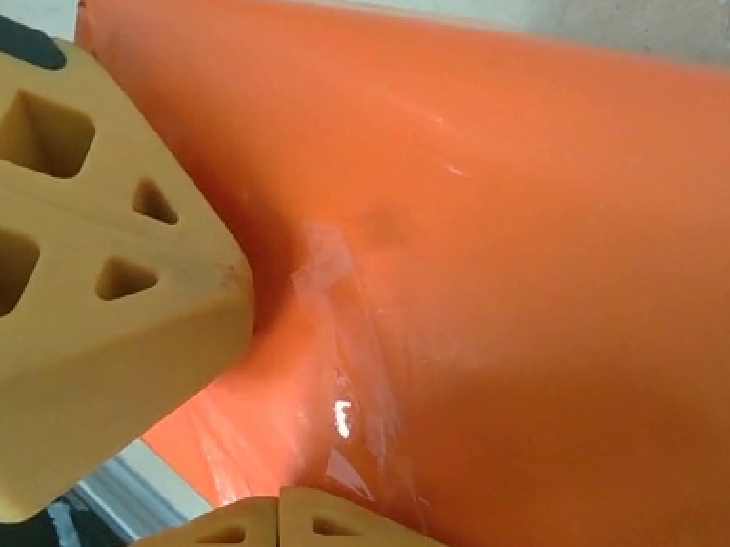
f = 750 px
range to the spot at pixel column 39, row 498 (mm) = 81
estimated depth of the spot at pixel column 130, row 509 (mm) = 404
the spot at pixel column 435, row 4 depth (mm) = 248
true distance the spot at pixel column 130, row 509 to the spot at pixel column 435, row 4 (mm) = 308
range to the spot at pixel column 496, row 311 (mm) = 74
